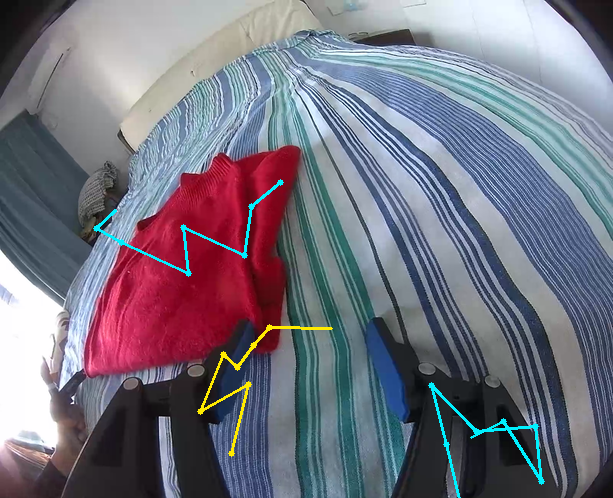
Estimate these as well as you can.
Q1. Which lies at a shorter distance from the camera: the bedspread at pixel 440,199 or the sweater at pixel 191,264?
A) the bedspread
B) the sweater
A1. A

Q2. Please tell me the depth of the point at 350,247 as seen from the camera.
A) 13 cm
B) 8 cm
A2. A

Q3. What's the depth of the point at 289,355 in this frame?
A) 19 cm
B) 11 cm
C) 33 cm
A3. B

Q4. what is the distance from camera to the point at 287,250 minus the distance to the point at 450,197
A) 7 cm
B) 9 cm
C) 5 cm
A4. C

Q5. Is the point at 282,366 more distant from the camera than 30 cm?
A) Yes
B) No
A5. B

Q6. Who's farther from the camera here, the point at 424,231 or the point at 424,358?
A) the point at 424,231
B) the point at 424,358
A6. A

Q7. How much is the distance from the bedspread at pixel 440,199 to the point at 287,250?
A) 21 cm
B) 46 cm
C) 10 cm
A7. C

